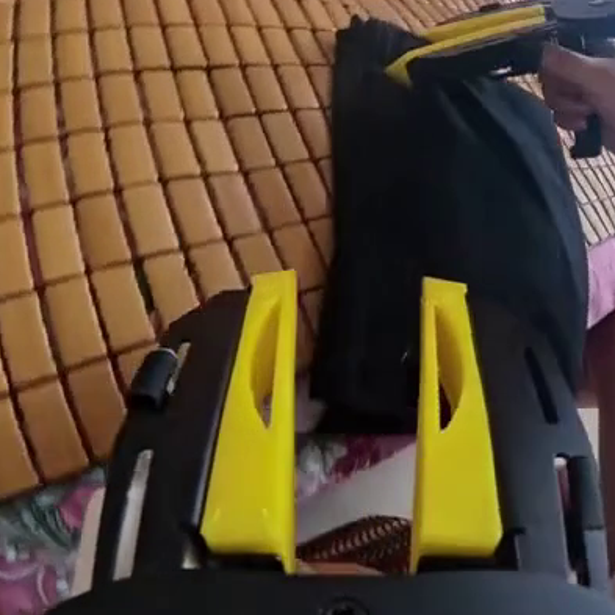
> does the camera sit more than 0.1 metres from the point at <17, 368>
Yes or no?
yes
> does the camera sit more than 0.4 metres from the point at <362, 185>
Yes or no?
no
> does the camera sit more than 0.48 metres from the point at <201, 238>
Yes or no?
no
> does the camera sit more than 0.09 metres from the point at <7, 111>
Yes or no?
yes
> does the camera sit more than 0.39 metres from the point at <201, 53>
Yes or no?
no
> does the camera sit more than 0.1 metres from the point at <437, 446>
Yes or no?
no
